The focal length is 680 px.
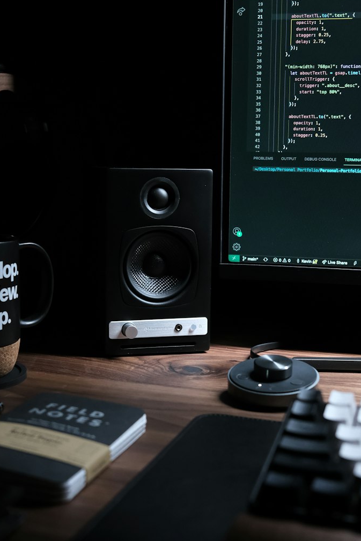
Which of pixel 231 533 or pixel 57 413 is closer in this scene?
pixel 231 533

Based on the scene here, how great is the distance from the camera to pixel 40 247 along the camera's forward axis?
77 cm

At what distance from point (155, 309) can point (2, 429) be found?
307 mm

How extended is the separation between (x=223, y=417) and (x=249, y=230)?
0.27m

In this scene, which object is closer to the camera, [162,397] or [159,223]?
[162,397]

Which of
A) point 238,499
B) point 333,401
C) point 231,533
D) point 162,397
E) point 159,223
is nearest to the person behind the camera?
point 231,533

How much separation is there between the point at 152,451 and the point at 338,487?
0.18 metres

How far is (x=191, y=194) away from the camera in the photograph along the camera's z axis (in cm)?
79

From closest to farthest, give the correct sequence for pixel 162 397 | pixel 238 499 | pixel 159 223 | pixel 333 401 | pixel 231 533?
pixel 231 533, pixel 238 499, pixel 333 401, pixel 162 397, pixel 159 223

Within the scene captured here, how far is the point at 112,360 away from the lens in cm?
78

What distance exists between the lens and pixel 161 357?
2.61 ft

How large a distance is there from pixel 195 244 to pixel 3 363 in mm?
263

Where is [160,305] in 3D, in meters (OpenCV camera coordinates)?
(-0.02, 0.04, 0.80)

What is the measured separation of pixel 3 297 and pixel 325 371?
35 centimetres

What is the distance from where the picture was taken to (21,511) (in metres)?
0.44

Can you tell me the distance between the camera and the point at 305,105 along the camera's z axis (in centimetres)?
76

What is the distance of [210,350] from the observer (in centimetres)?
83

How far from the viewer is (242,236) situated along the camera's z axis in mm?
803

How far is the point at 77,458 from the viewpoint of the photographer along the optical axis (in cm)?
48

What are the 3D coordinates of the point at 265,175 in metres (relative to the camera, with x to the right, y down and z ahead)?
(0.10, -0.11, 0.79)

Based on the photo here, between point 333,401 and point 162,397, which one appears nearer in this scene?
point 333,401

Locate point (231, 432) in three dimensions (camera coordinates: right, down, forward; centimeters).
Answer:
(4, 13, 56)

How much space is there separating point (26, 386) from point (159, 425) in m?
0.16
